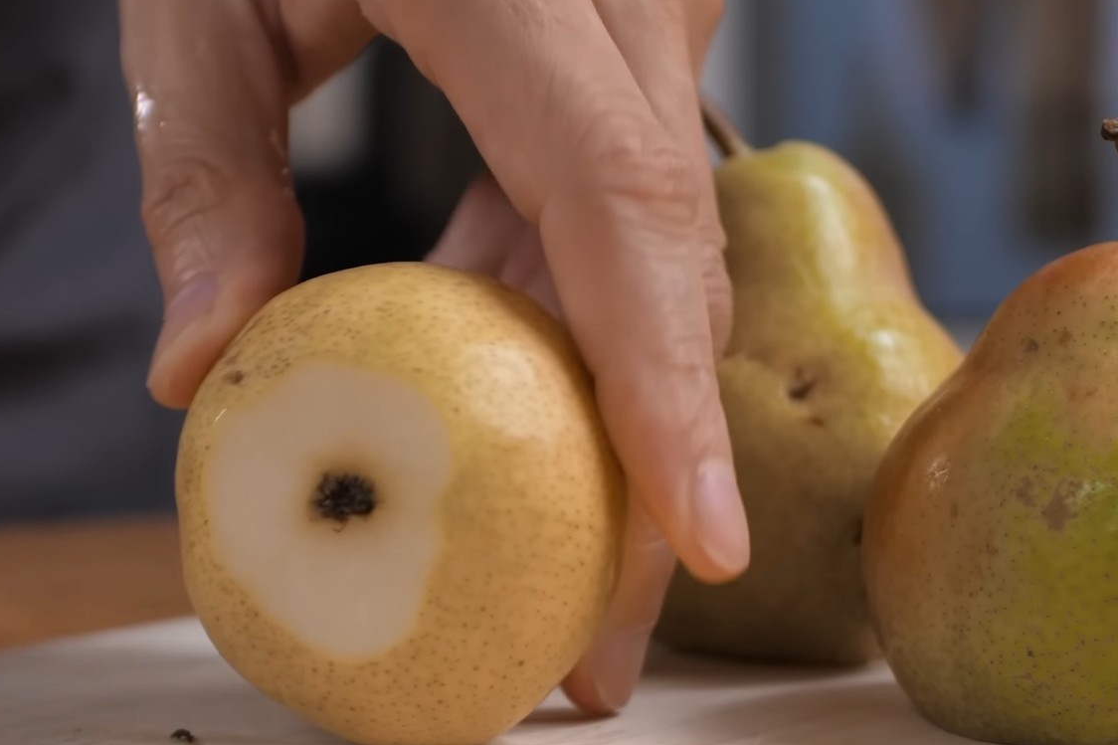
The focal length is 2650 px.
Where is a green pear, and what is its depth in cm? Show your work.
Pixel: (808, 402)
Edges: (787, 658), (825, 149)
Span in the image = sqrt((825 - 787)^2 + (658 - 149)^2) = 510 px
Real span ≈ 9.3 cm
Depth = focal length * real span / span in the image = 2650 * 9.3 / 510 = 48.3 cm
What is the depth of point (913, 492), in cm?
42.8
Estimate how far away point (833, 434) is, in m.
0.472
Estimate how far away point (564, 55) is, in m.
0.421
